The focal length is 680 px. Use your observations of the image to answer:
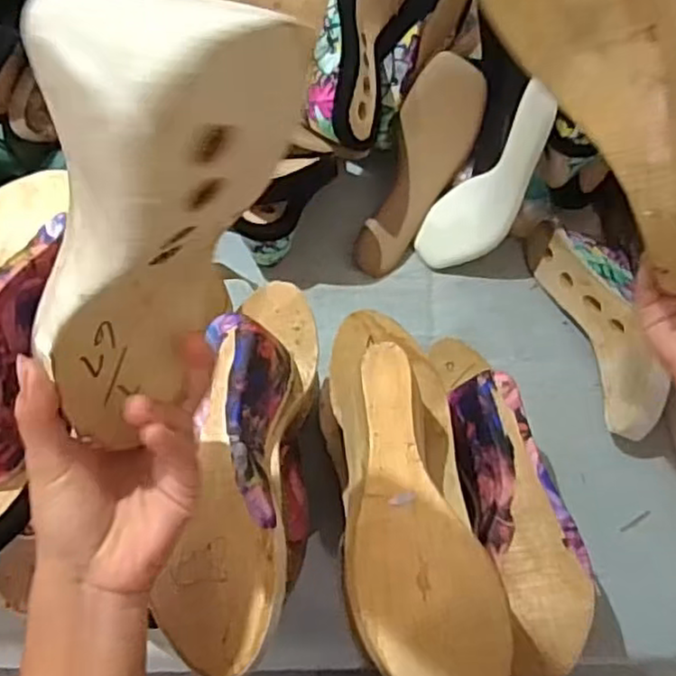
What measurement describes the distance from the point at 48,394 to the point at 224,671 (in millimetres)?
183

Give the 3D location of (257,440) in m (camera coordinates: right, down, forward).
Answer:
(-0.051, 0.065, 0.433)

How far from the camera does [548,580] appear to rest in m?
0.49

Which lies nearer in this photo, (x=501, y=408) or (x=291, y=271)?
(x=501, y=408)

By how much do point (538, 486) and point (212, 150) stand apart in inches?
15.88

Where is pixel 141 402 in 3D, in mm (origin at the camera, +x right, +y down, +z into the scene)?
(-82, 27, 285)

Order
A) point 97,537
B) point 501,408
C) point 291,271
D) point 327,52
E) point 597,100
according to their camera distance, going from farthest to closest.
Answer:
point 291,271
point 327,52
point 501,408
point 597,100
point 97,537

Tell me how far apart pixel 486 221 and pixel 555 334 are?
132 mm

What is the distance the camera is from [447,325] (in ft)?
2.31

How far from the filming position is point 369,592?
1.233 feet

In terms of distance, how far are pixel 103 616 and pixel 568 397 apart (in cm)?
49.4

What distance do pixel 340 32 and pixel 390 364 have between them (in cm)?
36.4

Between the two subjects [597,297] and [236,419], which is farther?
[597,297]

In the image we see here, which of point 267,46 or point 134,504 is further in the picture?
point 134,504

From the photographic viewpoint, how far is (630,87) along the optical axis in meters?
0.34

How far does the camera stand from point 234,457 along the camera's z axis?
40.6 cm

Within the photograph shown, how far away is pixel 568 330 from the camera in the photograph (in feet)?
2.32

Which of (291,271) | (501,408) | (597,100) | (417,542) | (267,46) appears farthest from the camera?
(291,271)

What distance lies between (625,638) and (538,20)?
490 millimetres

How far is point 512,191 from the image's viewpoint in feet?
2.15

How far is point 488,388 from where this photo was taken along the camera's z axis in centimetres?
54.6

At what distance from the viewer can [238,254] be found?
72.4cm

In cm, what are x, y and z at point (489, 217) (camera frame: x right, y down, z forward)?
(15.2, -12.1, 68.4)
